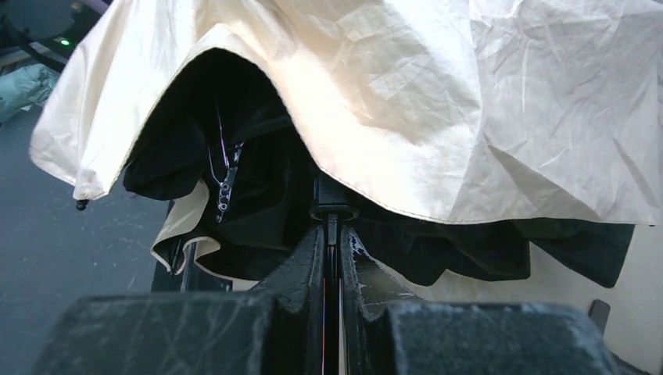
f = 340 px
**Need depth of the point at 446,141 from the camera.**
Approximately 5.0 in

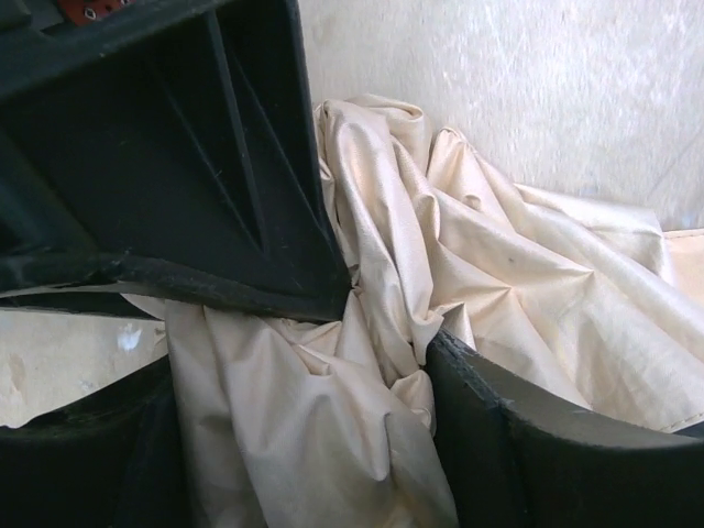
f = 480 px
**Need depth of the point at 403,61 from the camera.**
Approximately 6.0 in

